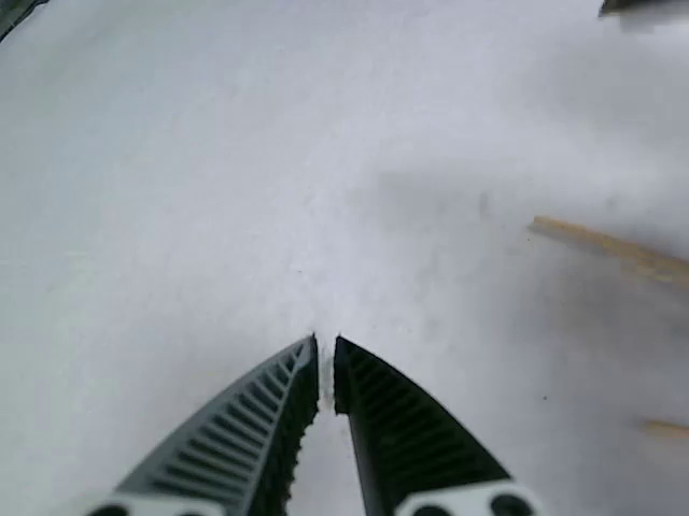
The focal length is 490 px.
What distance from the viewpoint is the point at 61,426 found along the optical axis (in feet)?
0.68

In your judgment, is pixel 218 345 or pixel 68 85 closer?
pixel 218 345

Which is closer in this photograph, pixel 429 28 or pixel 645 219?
pixel 645 219

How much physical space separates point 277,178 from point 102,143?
11.2cm

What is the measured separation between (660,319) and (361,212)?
0.412 ft

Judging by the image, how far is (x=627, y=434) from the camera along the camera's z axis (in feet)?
0.55

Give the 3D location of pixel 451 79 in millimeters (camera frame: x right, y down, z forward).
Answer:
(61, -90, 255)

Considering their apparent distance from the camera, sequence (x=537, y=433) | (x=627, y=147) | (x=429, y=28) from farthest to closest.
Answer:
(x=429, y=28) → (x=627, y=147) → (x=537, y=433)

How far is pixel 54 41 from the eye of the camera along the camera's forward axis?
0.34m

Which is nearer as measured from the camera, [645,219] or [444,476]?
[444,476]

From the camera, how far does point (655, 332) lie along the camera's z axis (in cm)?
18.1

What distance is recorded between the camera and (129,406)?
0.20 m

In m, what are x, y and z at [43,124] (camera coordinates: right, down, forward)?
(-0.176, -0.078, 0.299)

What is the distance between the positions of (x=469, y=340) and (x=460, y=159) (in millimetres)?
88

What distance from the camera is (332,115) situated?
0.848ft

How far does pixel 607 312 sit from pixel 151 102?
260 mm

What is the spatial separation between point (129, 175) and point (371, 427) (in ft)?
0.72

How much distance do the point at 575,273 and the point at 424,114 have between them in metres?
0.11

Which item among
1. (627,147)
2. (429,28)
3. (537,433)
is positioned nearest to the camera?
(537,433)

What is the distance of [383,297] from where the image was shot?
206mm

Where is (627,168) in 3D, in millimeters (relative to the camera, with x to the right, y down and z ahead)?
(127, -36, 213)

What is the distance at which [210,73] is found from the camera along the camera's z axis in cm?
29.2

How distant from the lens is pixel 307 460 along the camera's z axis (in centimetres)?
18.2
